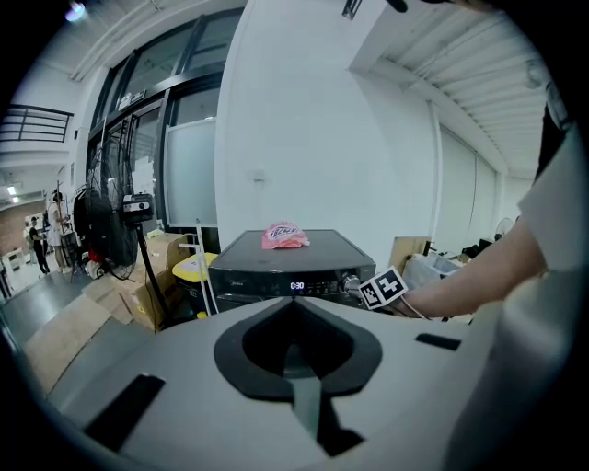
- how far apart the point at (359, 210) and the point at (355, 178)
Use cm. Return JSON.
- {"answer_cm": 28.5}
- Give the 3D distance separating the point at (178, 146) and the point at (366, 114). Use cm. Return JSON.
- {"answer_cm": 204.6}
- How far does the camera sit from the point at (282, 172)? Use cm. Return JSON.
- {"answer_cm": 106.3}
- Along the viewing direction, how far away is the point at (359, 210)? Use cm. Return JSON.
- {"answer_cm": 116.4}
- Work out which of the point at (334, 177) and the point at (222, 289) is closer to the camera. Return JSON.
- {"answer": "point at (222, 289)"}
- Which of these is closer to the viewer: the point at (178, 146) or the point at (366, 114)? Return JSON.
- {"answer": "point at (366, 114)"}
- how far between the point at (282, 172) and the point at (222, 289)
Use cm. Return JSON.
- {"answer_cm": 93.8}
